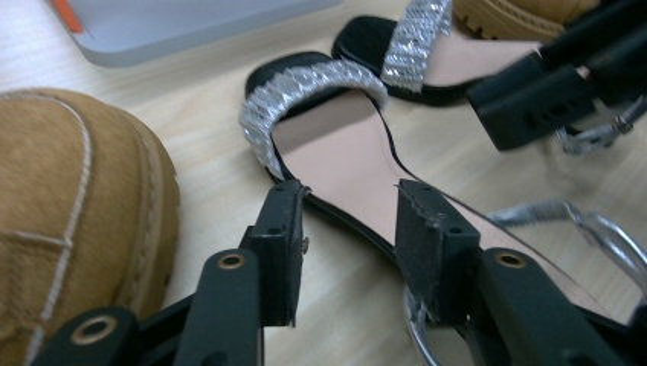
Input: Which one's further back, the spot at (38, 60) or the spot at (339, 205)?
Output: spot at (38, 60)
Input: Does the camera see the spot at (515, 38) at a greater distance than the spot at (112, 57)? Answer yes or no.
Output: Yes.
Input: Tell me the distance from the camera to the spot at (138, 19). Report lengths in centimetres. Digits only.
Output: 24.4
Input: Please tell me the depth of the spot at (478, 55) as seen from the camera. Report lengths in centimetres. Digits only.
Output: 25.9
